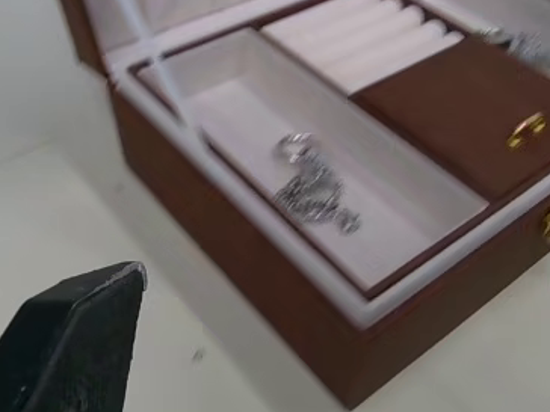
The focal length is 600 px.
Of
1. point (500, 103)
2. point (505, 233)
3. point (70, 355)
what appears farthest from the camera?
point (500, 103)

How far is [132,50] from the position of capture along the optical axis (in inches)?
11.20

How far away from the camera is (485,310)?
0.249m

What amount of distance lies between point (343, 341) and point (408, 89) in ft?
0.406

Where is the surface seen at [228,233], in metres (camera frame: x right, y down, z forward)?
(-0.018, 0.011, 0.231)

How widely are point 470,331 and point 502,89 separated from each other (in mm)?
107

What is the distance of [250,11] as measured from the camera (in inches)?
12.26

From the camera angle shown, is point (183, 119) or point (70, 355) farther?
point (183, 119)

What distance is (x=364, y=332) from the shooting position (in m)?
0.182

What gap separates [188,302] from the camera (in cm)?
25.0

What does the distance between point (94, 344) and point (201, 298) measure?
6.88 inches

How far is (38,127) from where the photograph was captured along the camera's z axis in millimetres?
331

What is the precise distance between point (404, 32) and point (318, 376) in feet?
0.575

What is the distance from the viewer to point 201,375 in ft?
0.743

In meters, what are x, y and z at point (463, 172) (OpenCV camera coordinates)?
(0.073, -0.013, 0.227)

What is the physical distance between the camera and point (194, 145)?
0.232m

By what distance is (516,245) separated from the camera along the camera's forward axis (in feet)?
0.728

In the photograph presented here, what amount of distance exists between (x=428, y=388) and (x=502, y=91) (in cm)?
13.3

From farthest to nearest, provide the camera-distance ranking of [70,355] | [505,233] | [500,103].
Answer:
[500,103]
[505,233]
[70,355]

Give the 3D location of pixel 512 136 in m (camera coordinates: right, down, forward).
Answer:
(0.096, -0.028, 0.235)

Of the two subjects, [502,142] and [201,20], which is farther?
[201,20]

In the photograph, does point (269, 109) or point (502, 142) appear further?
point (269, 109)

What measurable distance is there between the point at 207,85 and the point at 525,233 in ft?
0.533
